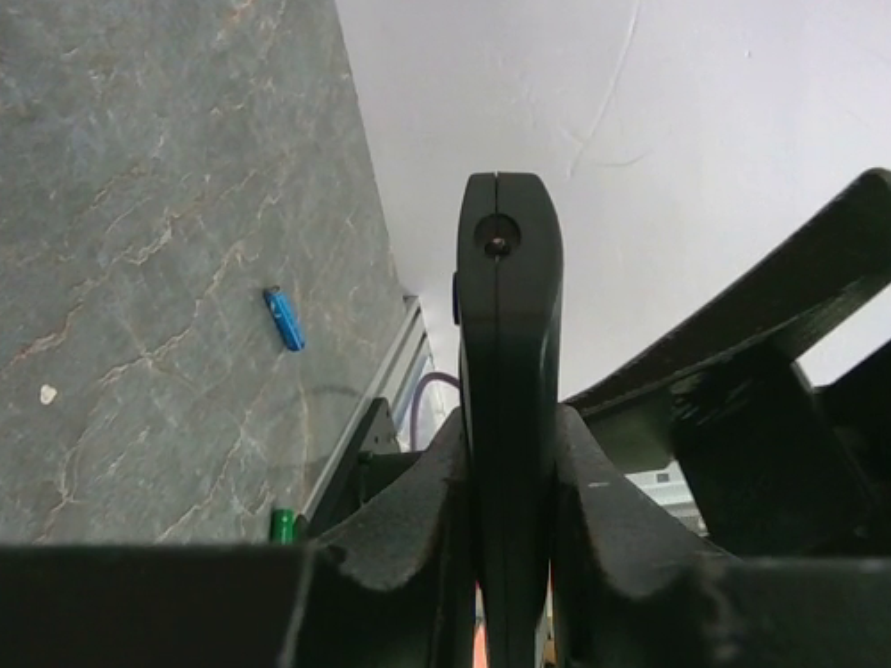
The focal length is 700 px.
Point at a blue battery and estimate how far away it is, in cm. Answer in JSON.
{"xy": [278, 305], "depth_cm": 40.7}
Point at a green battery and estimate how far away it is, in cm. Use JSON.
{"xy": [284, 519], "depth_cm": 37.9}
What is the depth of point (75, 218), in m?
0.26
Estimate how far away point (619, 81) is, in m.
0.67
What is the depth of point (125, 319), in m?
0.28
